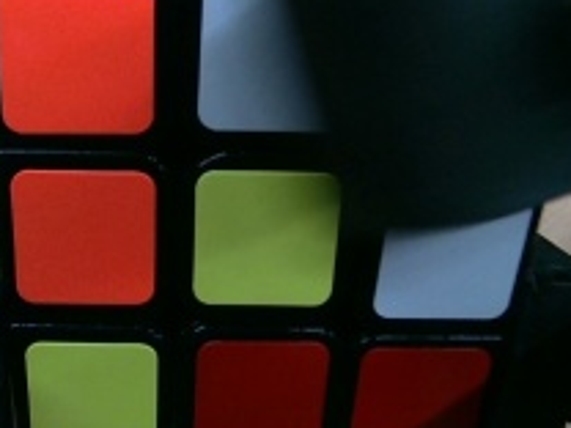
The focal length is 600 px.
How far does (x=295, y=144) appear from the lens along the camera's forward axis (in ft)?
0.21

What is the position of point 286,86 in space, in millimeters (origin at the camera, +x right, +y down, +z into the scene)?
(0, -13, 63)

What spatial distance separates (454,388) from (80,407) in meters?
0.04

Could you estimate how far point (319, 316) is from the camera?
0.07 metres

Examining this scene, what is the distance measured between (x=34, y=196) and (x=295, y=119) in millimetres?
30

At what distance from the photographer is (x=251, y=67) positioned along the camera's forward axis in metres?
0.06

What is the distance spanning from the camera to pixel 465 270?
73 millimetres

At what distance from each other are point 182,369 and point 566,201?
235 mm

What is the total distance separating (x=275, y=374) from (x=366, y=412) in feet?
0.04

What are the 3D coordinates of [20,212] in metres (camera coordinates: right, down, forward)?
(-0.030, 0.000, 0.063)

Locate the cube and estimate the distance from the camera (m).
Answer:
(177, 209), 0.065 m

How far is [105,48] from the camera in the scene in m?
0.06

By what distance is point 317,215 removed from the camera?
68 millimetres

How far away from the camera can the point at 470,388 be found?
0.08m

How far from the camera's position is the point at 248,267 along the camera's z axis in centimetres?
6.8
